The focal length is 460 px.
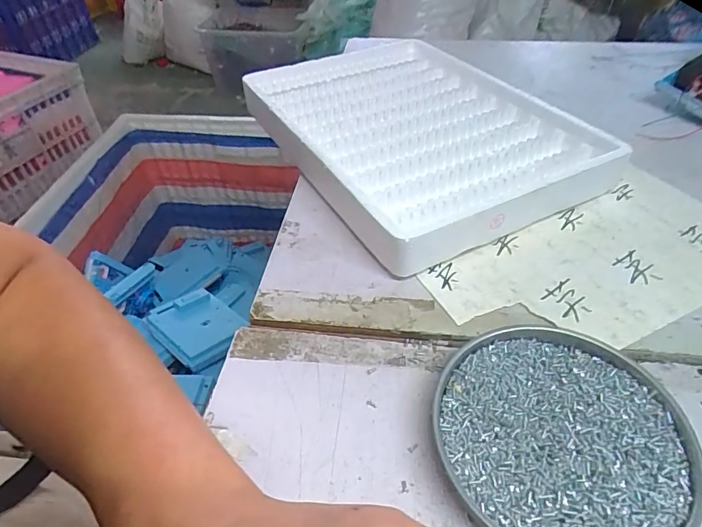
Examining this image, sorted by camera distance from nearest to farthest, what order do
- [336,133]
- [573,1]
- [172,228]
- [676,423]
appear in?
[676,423] → [336,133] → [172,228] → [573,1]

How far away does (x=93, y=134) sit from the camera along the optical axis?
1495 mm

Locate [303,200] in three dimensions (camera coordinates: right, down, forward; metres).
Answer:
(-0.045, -0.058, 0.426)

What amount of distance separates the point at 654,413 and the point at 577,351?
0.172 ft

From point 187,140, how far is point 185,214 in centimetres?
23.6

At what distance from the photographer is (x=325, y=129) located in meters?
0.472

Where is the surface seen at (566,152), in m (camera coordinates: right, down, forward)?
(0.200, -0.103, 0.422)

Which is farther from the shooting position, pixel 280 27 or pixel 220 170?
pixel 280 27

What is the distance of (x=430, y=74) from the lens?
1.807ft

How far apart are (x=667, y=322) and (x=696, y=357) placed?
0.029 meters

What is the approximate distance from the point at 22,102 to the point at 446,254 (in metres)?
1.517

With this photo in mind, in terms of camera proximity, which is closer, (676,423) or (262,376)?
(676,423)

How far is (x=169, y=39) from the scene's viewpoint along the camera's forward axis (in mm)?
2257

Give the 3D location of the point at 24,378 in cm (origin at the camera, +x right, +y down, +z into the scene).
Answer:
(-15.9, 5.6, 22.3)

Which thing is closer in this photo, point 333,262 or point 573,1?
point 333,262

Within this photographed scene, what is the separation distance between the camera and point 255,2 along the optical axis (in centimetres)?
201.0

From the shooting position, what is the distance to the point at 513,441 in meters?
0.260

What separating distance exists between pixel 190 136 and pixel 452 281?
0.986 meters

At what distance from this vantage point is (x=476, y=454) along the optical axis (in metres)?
0.254

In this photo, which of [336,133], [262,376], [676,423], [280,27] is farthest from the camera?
[280,27]

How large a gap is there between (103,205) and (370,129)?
0.901 metres

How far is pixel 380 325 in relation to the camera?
1.046 feet

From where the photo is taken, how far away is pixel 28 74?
1.536 m
